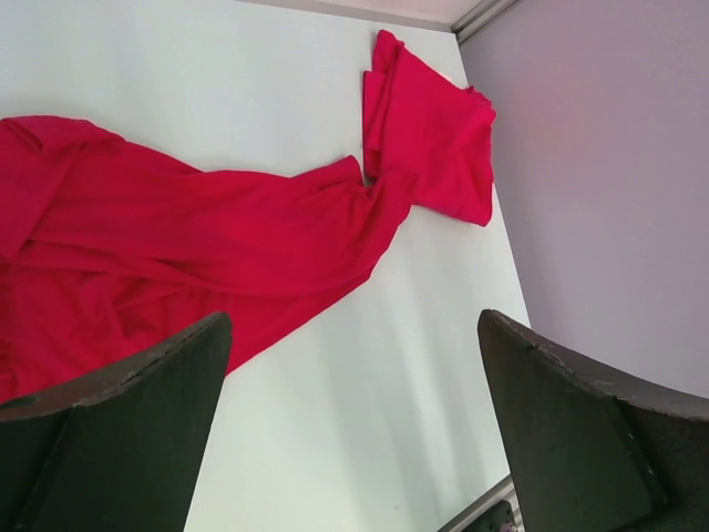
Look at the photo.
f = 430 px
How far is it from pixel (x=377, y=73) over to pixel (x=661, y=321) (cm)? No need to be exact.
approximately 54 cm

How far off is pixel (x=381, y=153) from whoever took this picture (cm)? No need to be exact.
approximately 57 cm

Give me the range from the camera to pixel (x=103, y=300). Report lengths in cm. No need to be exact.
approximately 38 cm

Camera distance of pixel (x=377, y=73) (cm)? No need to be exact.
approximately 60 cm

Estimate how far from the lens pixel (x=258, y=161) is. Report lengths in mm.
approximately 497 mm

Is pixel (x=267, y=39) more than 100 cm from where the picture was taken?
nope

